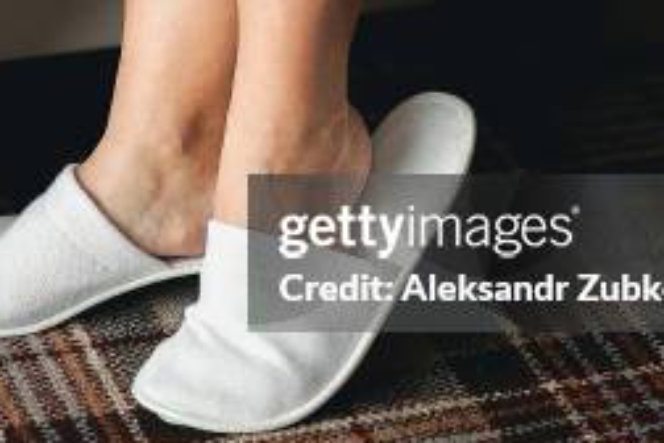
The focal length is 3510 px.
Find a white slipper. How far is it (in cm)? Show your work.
Pixel: (288, 362)
Edge pixels: (180, 423), (467, 106)
Size in pixels = sqrt((467 - 180)^2 + (423 - 106)^2) = 428 px
Physical size: about 26.0 cm
Distance = focal length * physical size / size in pixels = 3510 * 26.0 / 428 = 213.2 cm
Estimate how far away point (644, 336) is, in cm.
222.8
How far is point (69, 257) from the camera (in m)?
2.196
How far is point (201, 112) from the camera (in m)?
2.204
